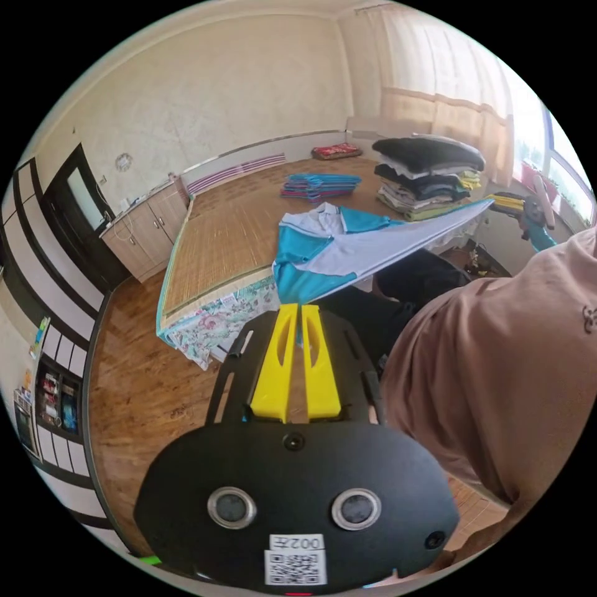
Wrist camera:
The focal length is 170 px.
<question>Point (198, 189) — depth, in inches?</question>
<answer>69.3 in</answer>
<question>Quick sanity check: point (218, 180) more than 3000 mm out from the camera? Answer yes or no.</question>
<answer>no</answer>
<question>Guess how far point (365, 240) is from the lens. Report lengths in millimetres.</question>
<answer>633 mm</answer>
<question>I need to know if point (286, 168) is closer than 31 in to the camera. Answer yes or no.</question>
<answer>no</answer>
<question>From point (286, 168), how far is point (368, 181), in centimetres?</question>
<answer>113.6 cm</answer>
